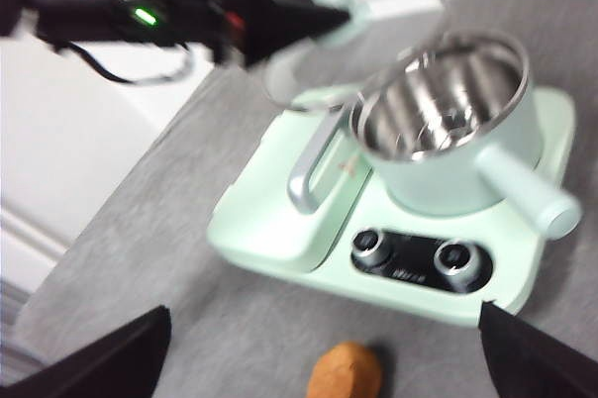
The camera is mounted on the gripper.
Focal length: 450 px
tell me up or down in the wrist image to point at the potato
Down.

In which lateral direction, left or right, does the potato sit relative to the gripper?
Right.

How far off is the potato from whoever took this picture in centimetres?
37 cm.

